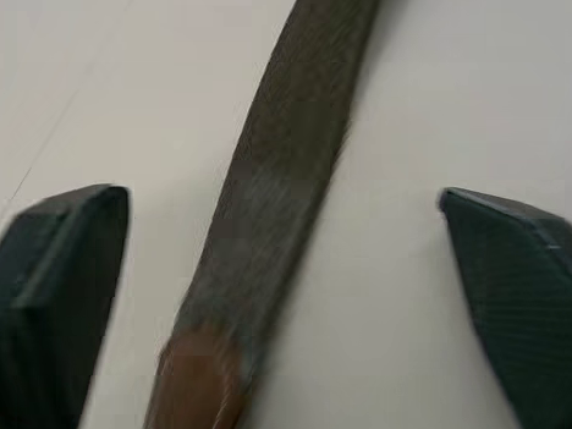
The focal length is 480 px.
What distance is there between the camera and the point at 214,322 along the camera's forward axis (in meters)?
0.097

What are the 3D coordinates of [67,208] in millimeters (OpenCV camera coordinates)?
(-33, -1, 70)

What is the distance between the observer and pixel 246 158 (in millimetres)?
117

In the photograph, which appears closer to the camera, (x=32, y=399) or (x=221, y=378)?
(x=32, y=399)

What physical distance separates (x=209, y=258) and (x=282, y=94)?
4.5 centimetres

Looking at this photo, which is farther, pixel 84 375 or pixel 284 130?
pixel 284 130

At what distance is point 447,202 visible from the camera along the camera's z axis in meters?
0.096

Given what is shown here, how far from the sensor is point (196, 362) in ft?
0.305

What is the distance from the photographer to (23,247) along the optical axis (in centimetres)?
6.3

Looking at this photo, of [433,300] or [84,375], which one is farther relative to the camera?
[433,300]

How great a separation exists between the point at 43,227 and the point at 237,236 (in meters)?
0.048

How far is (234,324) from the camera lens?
0.097 m

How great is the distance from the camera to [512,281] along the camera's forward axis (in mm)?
78

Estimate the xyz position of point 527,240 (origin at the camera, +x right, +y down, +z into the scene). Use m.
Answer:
(0.036, 0.004, 0.074)

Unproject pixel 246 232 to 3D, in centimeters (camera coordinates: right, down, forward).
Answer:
(-0.9, 0.4, 10.8)

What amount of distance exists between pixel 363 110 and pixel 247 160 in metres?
0.035

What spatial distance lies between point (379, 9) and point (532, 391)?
4.19 inches

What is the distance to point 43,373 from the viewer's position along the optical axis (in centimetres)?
6.1

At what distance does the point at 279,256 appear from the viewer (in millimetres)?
106

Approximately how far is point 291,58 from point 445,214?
0.057 m

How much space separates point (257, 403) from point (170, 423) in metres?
0.018
